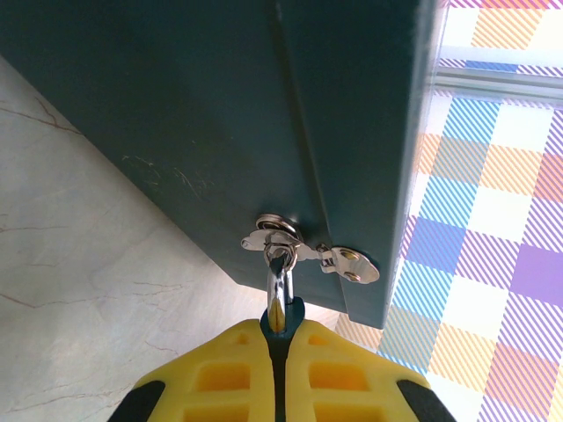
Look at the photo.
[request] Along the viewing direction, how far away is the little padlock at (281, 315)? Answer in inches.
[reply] 3.4 in.
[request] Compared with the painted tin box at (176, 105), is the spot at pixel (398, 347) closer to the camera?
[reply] No.
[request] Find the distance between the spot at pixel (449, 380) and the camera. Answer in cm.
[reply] 58.2 cm.
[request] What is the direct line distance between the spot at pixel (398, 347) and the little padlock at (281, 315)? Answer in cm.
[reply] 61.7 cm.
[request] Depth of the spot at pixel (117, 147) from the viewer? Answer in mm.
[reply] 90 mm.
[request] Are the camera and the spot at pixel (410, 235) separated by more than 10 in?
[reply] Yes.
